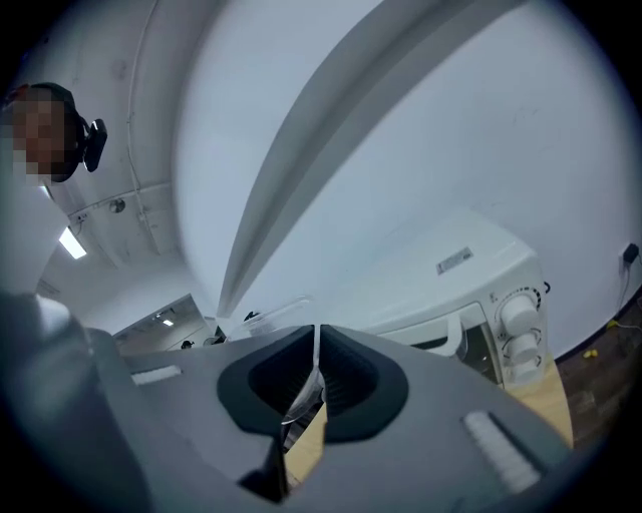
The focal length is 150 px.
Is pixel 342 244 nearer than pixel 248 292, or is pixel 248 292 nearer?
pixel 342 244

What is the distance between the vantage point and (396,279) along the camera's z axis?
529 mm

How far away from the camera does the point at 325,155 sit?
0.535 meters

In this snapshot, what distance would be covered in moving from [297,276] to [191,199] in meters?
1.187

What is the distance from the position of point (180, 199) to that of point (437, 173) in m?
2.213

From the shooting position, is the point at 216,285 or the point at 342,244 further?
the point at 216,285

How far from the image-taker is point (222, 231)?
852 millimetres

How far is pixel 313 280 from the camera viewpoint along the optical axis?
2.606ft

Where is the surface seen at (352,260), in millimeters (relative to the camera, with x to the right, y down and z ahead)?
(149, 37, 619)

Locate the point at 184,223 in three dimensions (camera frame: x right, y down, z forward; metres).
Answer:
(-1.653, -0.341, 1.521)

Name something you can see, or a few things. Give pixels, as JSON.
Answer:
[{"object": "clear plastic cover", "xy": [303, 400]}]

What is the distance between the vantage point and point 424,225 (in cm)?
42.4

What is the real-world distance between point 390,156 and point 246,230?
2.519 ft

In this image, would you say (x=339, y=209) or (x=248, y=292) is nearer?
(x=339, y=209)

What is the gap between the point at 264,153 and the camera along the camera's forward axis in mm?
457

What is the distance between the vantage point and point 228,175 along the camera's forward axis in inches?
24.48

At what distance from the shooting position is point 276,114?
0.374 meters

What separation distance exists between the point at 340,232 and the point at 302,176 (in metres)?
0.299
